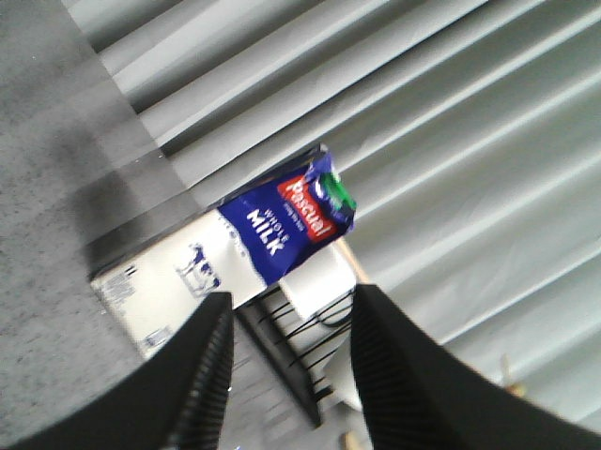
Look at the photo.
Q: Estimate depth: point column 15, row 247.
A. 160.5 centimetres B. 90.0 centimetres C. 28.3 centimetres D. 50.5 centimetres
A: C. 28.3 centimetres
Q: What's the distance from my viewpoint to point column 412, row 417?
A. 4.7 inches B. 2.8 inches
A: B. 2.8 inches
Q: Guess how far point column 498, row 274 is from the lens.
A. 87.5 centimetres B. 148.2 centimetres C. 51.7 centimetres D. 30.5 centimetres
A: A. 87.5 centimetres
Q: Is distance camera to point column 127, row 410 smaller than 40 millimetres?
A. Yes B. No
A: B. No
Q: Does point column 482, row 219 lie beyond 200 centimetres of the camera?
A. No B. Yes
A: A. No
